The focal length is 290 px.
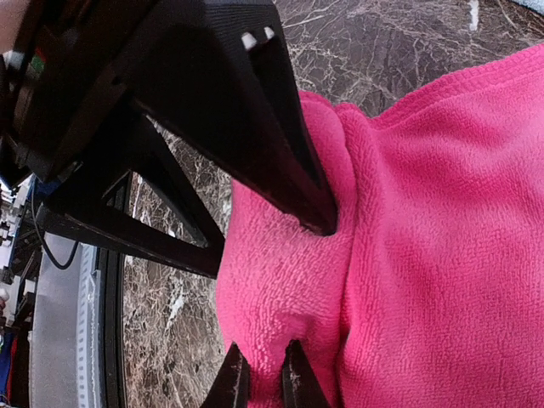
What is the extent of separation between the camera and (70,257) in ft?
1.09

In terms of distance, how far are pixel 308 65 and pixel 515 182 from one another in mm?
151

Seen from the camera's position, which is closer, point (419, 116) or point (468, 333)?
point (468, 333)

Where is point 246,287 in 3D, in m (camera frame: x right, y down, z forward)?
(-0.005, 0.025, 0.086)

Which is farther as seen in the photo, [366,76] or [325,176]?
[366,76]

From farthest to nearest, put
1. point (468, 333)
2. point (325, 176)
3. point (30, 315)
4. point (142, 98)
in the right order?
point (30, 315)
point (325, 176)
point (468, 333)
point (142, 98)

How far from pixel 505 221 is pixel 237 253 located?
8.8 centimetres

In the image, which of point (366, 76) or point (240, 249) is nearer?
point (240, 249)

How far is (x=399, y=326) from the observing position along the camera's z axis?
0.258 feet

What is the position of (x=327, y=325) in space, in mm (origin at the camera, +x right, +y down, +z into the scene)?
(20, 38, 85)

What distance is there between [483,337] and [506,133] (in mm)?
70

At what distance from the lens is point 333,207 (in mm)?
95

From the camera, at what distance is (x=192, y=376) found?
149 mm

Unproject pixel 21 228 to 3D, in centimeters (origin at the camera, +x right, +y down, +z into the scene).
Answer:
(-257.8, 24.8, 234.9)

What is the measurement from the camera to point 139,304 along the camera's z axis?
20.9cm

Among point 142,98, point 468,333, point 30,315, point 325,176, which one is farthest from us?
point 30,315

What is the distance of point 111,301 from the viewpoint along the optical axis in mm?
244

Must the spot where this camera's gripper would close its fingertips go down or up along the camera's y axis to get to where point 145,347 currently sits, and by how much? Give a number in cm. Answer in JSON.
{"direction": "down", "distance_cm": 5.4}

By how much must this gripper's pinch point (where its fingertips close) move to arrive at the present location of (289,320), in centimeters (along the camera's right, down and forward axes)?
(0.7, -1.8, -1.2)

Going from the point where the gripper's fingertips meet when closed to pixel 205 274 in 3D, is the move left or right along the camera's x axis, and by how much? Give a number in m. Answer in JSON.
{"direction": "left", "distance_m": 0.023}

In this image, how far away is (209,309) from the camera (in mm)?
160

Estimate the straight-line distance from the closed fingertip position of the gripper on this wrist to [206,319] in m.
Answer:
0.07

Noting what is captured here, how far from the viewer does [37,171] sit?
64mm

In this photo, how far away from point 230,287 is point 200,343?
0.292 ft

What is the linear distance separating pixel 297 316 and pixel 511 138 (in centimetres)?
9.6

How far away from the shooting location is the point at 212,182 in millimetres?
202

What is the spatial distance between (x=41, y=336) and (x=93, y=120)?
1.883 ft
